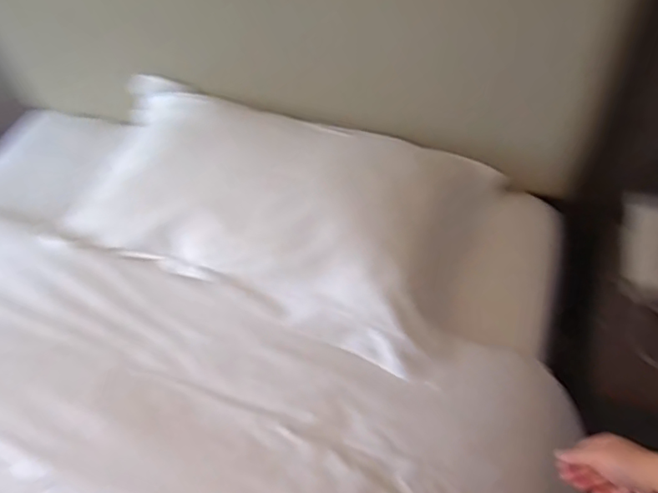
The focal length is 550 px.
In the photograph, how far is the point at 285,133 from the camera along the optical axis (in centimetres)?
100.3

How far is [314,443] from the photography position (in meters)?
0.781

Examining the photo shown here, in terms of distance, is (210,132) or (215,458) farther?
(210,132)

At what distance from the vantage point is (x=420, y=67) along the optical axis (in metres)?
1.181

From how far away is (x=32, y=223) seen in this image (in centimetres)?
109.0

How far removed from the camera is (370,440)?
30.62 inches

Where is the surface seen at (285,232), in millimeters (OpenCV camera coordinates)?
(-74, -24, 924)

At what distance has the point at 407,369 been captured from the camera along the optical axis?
829mm

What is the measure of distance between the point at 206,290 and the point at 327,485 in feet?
1.258

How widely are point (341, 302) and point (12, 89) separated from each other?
3.766ft

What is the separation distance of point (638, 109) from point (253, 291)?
78.1cm

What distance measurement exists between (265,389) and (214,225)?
31.2 cm

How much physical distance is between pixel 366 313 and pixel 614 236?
1.984 feet

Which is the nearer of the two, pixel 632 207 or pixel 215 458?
pixel 215 458

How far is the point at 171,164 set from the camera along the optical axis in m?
1.054

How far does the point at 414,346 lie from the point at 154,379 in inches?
16.02

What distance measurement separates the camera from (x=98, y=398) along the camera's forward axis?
83.0 cm

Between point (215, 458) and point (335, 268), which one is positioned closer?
point (215, 458)

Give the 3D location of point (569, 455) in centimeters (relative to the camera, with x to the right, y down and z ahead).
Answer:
(29.1, 25.3, 65.3)

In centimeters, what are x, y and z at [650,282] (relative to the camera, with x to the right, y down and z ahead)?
(61.2, 6.8, 102.6)

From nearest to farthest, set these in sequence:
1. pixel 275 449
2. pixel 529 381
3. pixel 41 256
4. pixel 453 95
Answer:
pixel 275 449
pixel 529 381
pixel 41 256
pixel 453 95

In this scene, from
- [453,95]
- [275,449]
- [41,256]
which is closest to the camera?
[275,449]

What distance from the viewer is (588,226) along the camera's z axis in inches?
44.53
